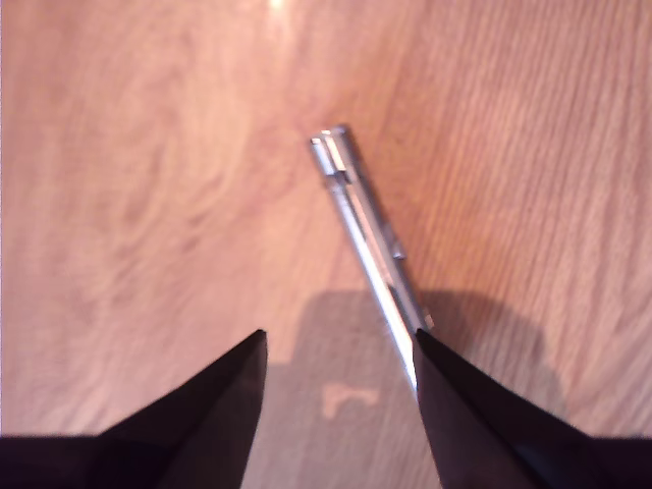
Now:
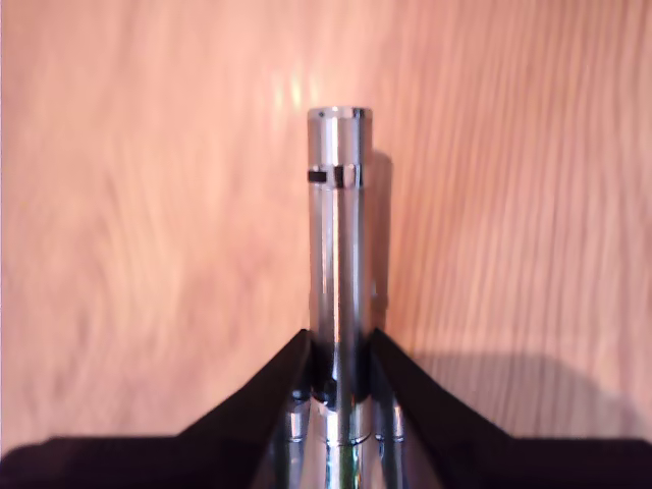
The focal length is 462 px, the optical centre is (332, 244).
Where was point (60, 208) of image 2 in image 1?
[137, 54]
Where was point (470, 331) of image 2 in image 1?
[485, 190]
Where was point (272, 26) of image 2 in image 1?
out of view
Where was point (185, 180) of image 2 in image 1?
[255, 38]
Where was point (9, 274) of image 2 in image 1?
[88, 113]
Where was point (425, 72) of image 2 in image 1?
out of view
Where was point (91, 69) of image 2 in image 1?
out of view
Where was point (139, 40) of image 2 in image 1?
out of view
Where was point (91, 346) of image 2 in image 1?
[164, 183]
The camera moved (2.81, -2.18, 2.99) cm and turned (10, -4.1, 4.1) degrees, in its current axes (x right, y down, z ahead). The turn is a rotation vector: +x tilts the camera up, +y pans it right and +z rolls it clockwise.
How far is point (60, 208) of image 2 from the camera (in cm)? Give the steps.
Same point in image 1: (137, 54)
Lens distortion: small
Without the rotation = (137, 54) rotated by (-10, 4.1, -4.1) degrees = (174, 158)
Shift in x = 174 - 60 = 114 px
Pixels from centre = 174 - 332 = -158 px
Depth = (focal length * move right - pixels from centre * move ahead) / shift = (462 * 2.81 - (-158) * 2.99) / 114 = (1298.22 - (-472.42)) / 114 = 1770.64 / 114 = 15.5 cm
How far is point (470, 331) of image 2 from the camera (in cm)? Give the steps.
Same point in image 1: (485, 190)
Lens distortion: small
Without the rotation = (485, 190) rotated by (-10, 4.1, -4.1) degrees = (520, 258)
Shift in y = 258 - 331 = -73 px
Pixels from centre = 258 - 244 = 14 px
Depth = (focal length * move down - pixels from centre * move ahead) / shift = (462 * (-2.18) - 14 * 2.99) / (-73) = (-1007.16 - 41.86) / (-73) = -1049.02 / (-73) = 14.4 cm
